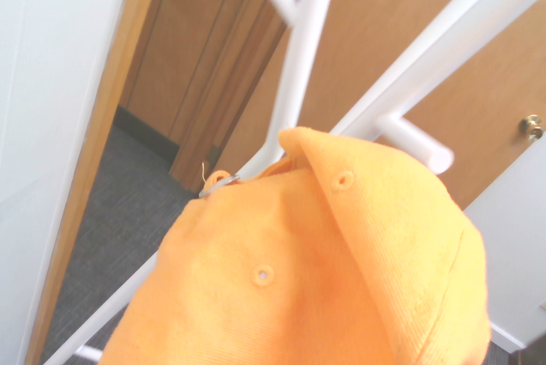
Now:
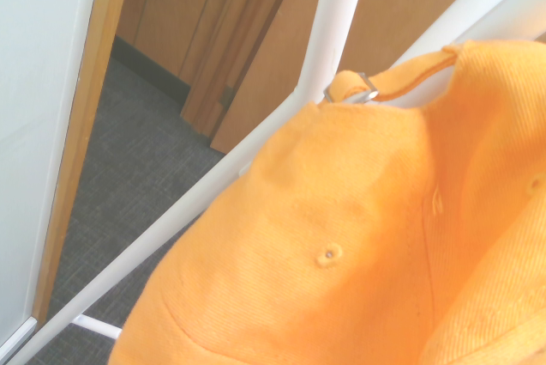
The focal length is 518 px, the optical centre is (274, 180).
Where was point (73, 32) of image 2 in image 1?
[83, 100]
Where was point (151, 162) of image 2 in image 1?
[140, 218]
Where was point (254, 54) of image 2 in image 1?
[239, 116]
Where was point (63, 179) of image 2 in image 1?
[64, 230]
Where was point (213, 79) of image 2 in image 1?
[201, 139]
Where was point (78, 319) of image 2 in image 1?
[80, 351]
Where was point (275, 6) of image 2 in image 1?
[258, 73]
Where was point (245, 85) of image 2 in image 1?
[231, 144]
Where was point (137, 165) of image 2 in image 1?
[127, 220]
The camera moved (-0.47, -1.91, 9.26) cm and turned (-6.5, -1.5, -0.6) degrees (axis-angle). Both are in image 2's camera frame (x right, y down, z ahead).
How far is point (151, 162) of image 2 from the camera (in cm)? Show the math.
Match in image 1: (140, 218)
Lens distortion: small
Corrected for the turn = (140, 218) rotated by (6.5, 1.5, 0.6) degrees = (155, 158)
Disparity in x = 155 - 151 = 4 px, too small to triangulate
Estimated depth ≈ 176.1 cm
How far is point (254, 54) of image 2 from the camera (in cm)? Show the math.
Match in image 1: (239, 116)
Lens distortion: small
Corrected for the turn = (239, 116) rotated by (6.5, 1.5, 0.6) degrees = (253, 55)
Disparity in x = 253 - 254 = -1 px, too small to triangulate
Estimated depth ≈ 166.4 cm
